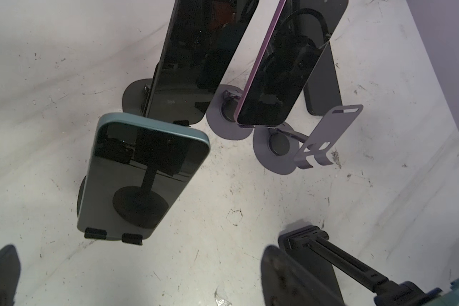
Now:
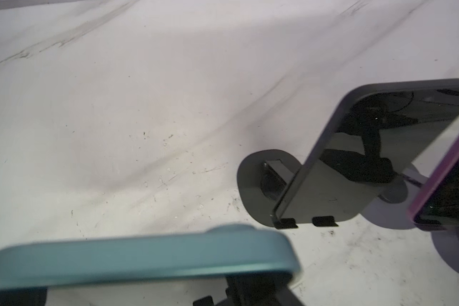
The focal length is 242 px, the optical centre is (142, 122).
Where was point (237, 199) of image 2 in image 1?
hidden
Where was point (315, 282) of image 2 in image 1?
hidden
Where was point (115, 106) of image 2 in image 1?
[4, 24]
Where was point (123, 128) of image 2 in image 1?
[11, 46]
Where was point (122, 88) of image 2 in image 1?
[13, 7]
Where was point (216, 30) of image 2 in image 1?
out of view
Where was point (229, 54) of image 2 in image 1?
out of view
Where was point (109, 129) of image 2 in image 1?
out of view
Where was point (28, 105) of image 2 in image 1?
out of view
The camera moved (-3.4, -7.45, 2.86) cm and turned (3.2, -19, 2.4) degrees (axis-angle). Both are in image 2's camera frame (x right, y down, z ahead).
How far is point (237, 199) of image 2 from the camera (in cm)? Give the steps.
In image 1: hidden, so can't triangulate
Estimated depth ~ 28.6 cm
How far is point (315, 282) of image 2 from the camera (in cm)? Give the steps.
In image 1: hidden, so can't triangulate
Estimated depth ~ 25.6 cm
